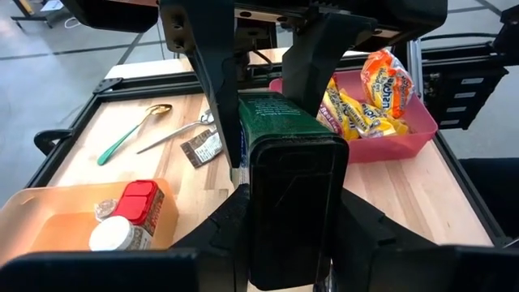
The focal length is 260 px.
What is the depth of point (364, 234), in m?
0.065
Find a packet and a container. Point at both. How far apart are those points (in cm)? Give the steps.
Packet: at (388, 85), depth ≈ 44.9 cm
Container: at (393, 147), depth ≈ 41.7 cm
Offset in the image plane ≈ 10.6 cm
Depth offset = 44.9 - 41.7 = 3.2 cm
Distance = √(offset in the image plane² + depth offset²) = √(10.6² + 3.2²) = 11.1 cm
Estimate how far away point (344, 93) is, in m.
0.457
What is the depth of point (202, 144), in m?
0.520
